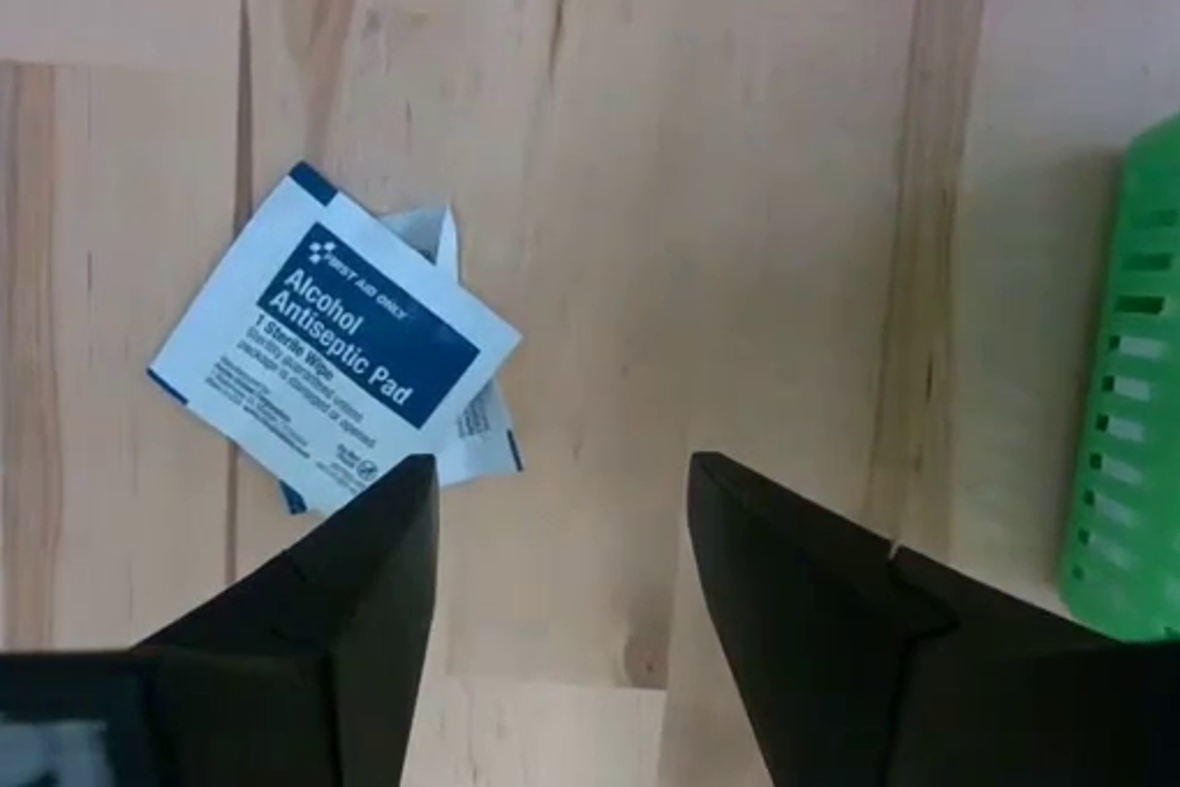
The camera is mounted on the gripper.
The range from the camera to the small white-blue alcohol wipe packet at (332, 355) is 136 millimeters.
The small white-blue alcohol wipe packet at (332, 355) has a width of 51 millimeters.
